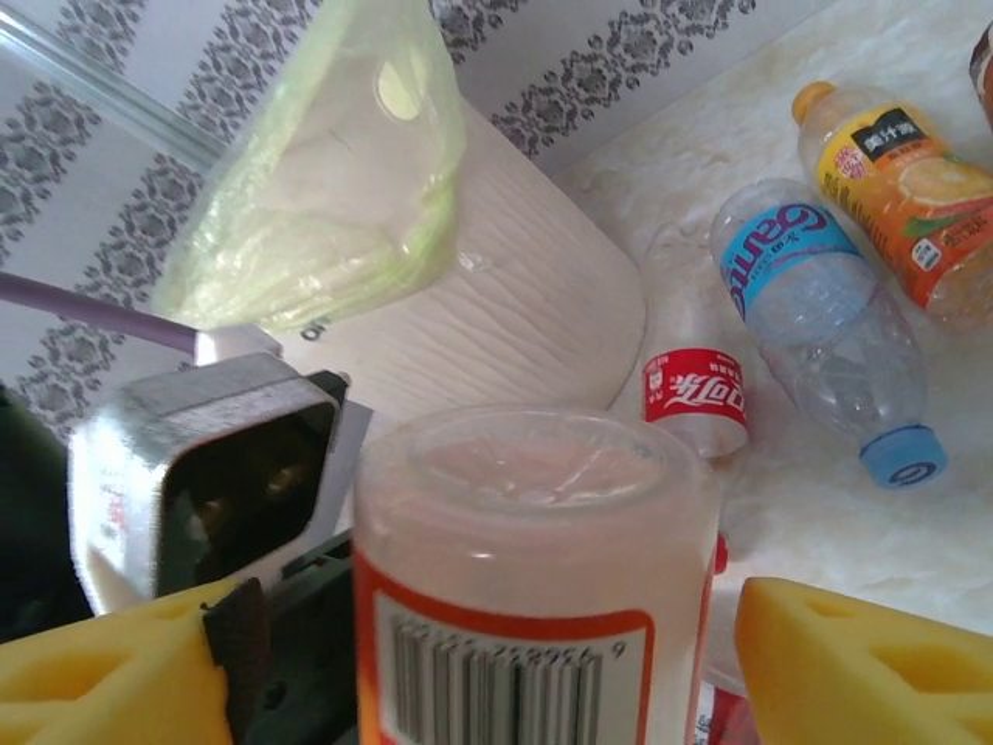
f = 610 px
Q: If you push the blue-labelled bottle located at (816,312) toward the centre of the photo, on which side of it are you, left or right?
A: Right.
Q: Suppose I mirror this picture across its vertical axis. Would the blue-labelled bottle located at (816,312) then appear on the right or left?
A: Left.
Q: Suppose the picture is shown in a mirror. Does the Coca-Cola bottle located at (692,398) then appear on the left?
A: Yes.
